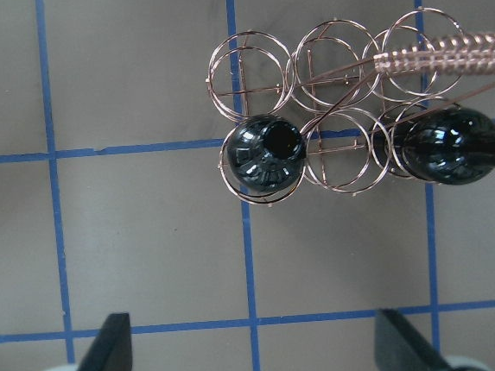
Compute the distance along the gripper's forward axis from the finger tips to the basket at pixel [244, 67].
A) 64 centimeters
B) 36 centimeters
B
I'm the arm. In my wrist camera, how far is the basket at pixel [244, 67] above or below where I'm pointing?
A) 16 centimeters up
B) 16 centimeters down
A
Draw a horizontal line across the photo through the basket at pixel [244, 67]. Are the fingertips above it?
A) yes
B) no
B
